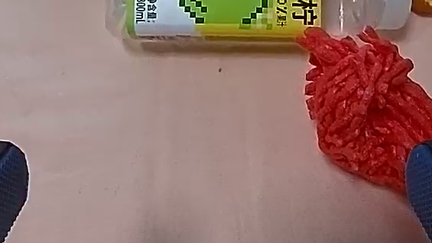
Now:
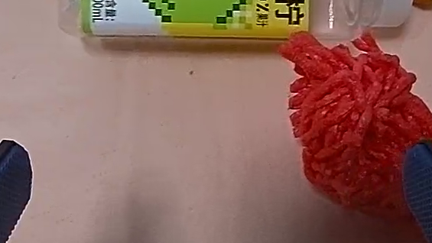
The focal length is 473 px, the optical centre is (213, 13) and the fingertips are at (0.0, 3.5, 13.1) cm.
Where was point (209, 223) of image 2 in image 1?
[235, 196]
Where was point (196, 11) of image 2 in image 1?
[225, 14]
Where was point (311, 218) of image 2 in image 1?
[324, 188]
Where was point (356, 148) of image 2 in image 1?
[362, 117]
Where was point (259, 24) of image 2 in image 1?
[279, 24]
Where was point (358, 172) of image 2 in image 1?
[365, 143]
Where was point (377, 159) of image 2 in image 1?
[381, 133]
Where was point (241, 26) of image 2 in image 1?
[264, 26]
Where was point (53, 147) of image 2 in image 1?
[96, 133]
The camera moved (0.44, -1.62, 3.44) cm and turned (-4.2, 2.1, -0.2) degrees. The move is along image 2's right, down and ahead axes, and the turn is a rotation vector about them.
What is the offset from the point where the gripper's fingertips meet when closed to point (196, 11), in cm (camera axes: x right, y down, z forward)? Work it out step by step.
Same point in image 1: (225, 14)
Lens distortion: small
With the camera's turn undone = (225, 14) rotated by (4.2, -2.1, 0.2) degrees = (208, -21)
Shift in y = -21 − 11 = -32 px
Pixels from centre = -21 − 13 = -34 px
Depth = (focal length × move down − pixels from centre × move ahead) / shift = (473 × (-1.62) − (-34) × 3.44) / (-32) = (-766.26 − (-116.96)) / (-32) = -649.3 / (-32) = 20.3 cm
Right of the camera = (x − centre x) × depth / focal length = (196 − 213) × 20.3 / 473 = -0.7 cm
Down from the camera = (y − centre y) × depth / focal length = (11 − 13) × 20.3 / 473 = -0.1 cm
From the fingertips = (right, down, depth) − fingertips = (-0.7, -0.1, 20.3) − (0.0, 3.5, 13.1) = (-0.7, -3.6, 7.2) cm
Between the fingers? no
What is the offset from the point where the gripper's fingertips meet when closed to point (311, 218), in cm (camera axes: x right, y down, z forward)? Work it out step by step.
Same point in image 1: (324, 188)
Lens distortion: noticeable, but triangulation still works here
With the camera's turn undone = (324, 188) rotated by (4.2, -2.1, 0.2) degrees = (303, 149)
Shift in y = 149 − 218 = -69 px
Pixels from centre = 149 − 13 = 136 px
Depth = (focal length × move down − pixels from centre × move ahead) / shift = (473 × (-1.62) − 136 × 3.44) / (-69) = (-766.26 − 467.84) / (-69) = -1234.1 / (-69) = 17.9 cm
Right of the camera ≈ 4.0 cm
Down from the camera ≈ 8.4 cm
From the fingertips = (right, down, depth) − fingertips = (4.0, 8.4, 17.9) − (0.0, 3.5, 13.1) = (4.0, 4.9, 4.8) cm
Between the fingers? no
